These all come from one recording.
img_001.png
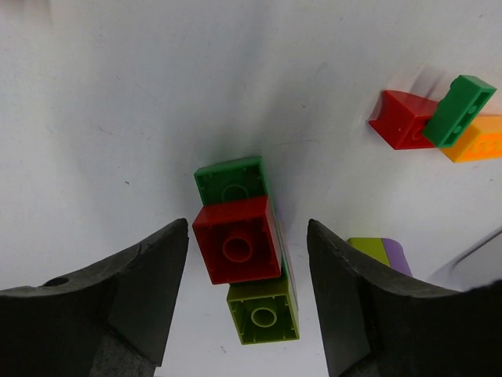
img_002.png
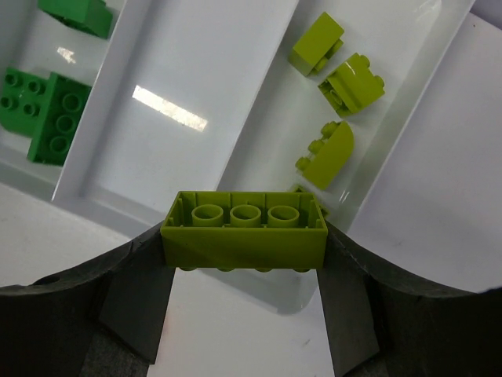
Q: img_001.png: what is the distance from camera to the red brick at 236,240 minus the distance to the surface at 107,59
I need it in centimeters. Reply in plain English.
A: The gap is 2.1 cm.
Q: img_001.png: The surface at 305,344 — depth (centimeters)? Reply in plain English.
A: The depth is 31.2 cm.
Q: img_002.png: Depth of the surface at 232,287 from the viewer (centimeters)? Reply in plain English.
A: About 21.9 cm.
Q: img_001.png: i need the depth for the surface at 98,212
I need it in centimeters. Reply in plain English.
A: The depth is 17.7 cm.
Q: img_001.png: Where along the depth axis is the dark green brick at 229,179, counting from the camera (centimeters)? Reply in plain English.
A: It's 14.4 cm away.
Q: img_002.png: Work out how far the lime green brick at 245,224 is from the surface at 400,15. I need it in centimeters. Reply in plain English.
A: Around 21.4 cm, point to point.
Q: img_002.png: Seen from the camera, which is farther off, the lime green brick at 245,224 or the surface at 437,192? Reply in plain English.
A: The surface at 437,192 is further.
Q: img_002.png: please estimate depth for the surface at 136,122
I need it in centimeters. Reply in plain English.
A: 23.9 cm, roughly.
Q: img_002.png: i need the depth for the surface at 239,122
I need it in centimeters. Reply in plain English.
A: Somewhere near 24.0 cm.
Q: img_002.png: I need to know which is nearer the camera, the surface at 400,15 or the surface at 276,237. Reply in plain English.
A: Closer: the surface at 276,237
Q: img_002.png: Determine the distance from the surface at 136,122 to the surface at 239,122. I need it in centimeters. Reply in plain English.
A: Straight line: 7.9 cm.
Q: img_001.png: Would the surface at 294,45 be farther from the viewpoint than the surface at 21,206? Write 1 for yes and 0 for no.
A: 0
